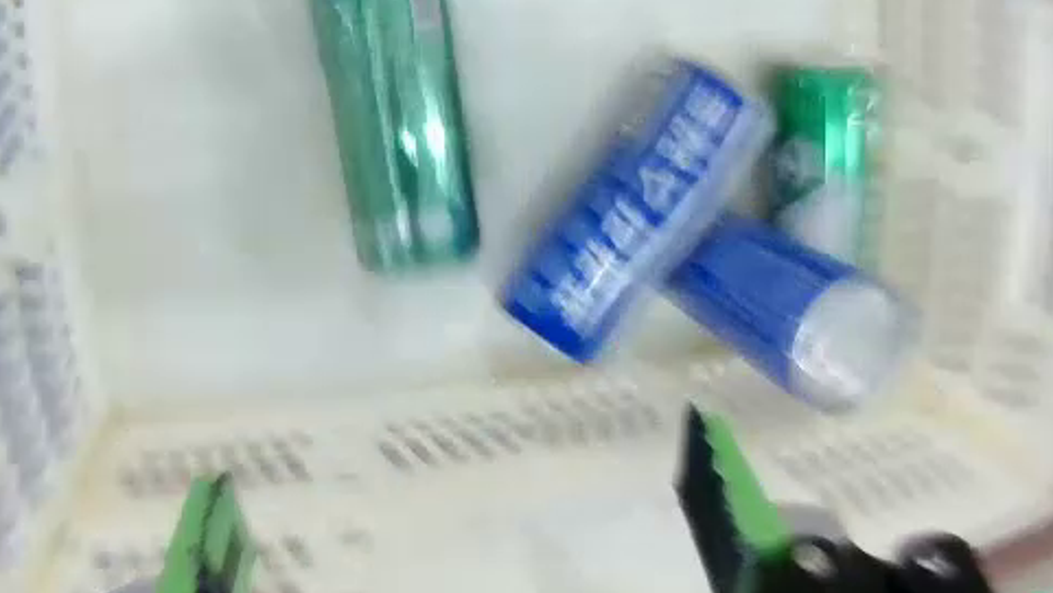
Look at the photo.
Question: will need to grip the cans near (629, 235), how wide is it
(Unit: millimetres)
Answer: 57 mm, roughly.

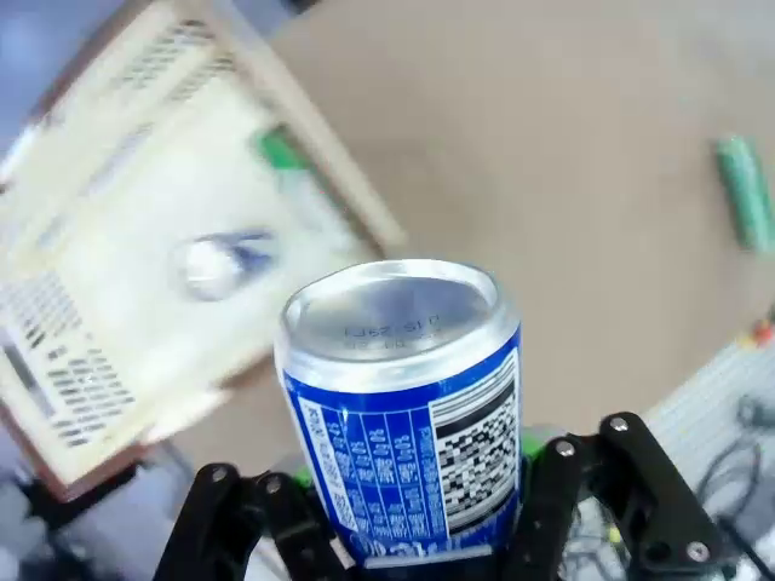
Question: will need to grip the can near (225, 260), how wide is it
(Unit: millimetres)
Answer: 63 mm, roughly.

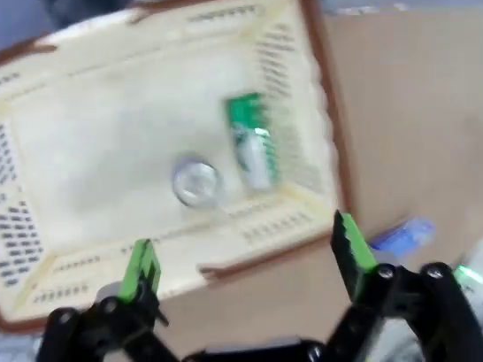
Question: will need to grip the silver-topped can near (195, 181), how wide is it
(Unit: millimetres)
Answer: 49 mm, roughly.

